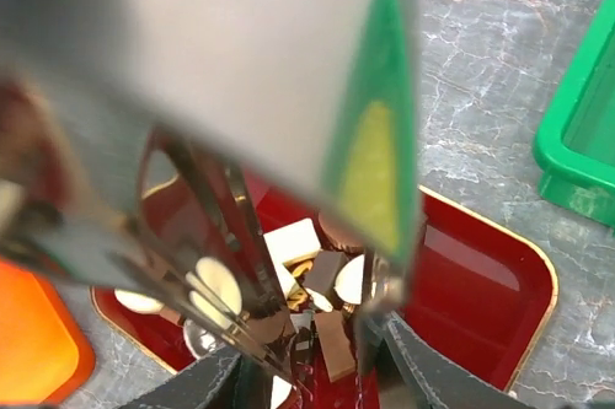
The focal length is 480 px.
**sideways move needed to align with the brown chocolate at [335, 343]? Tell me briefly.**
Just about 0.4 cm right.

**is the gripper right of the red tray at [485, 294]
True or false?**
false

**fingertips to the brown chocolate at [335, 343], forward component along the tool axis only? Tell me briefly.**
Close to 5.3 cm.

